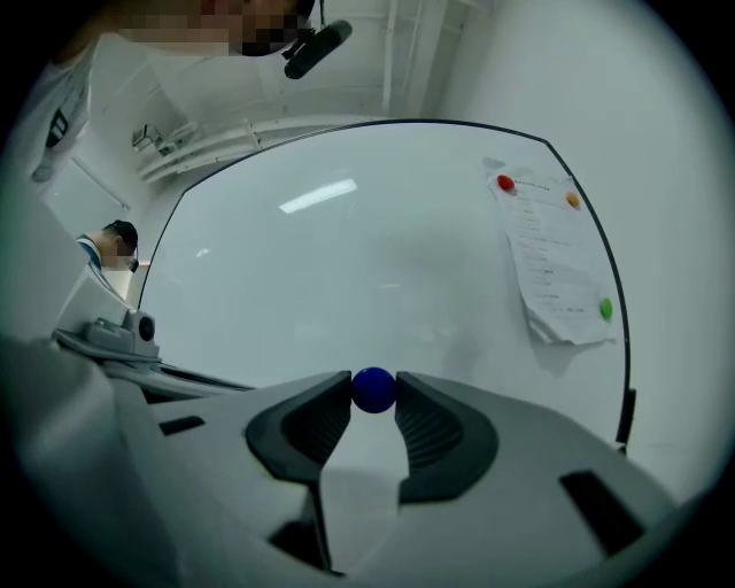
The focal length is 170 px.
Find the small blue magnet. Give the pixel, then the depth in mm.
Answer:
(373,389), 102 mm

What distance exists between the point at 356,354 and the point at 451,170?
301mm

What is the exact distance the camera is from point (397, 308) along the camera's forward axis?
0.184 metres

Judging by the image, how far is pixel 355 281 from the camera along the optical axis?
20.0cm

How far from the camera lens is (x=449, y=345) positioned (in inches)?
6.53

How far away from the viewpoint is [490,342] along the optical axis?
15.9 centimetres

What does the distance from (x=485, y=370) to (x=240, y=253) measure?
374 mm

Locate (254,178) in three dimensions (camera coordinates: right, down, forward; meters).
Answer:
(-0.260, -0.251, 0.304)

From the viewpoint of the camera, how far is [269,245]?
23.6 cm

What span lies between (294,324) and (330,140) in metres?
0.379

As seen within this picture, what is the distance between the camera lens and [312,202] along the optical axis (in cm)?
24.7

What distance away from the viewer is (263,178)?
296mm

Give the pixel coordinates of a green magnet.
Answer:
(605,309)

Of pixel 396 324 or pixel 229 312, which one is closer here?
pixel 396 324

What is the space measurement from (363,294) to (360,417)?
0.133m

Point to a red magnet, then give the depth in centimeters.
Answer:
(505,183), 20.2 centimeters

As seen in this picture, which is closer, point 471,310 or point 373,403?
point 373,403

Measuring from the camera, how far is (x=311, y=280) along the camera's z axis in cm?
20.8

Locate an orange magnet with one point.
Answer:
(573, 201)

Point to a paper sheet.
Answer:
[546,270]

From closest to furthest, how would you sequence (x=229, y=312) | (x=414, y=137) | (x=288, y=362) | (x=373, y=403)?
1. (x=373, y=403)
2. (x=288, y=362)
3. (x=229, y=312)
4. (x=414, y=137)

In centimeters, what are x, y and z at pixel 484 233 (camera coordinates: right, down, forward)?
(14.4, -7.3, 19.3)

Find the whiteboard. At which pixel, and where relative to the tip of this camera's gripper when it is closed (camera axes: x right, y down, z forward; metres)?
(346,265), offset (-0.023, -0.083, 0.101)
